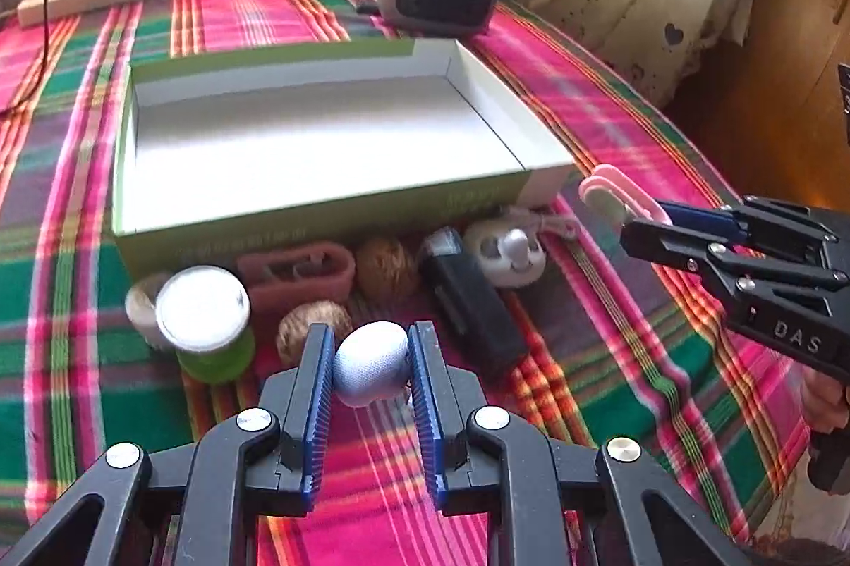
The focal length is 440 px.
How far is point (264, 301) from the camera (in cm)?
17.2
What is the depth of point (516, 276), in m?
0.194
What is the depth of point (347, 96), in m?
0.294
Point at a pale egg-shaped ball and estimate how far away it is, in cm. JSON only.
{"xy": [372, 364], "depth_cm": 10.4}
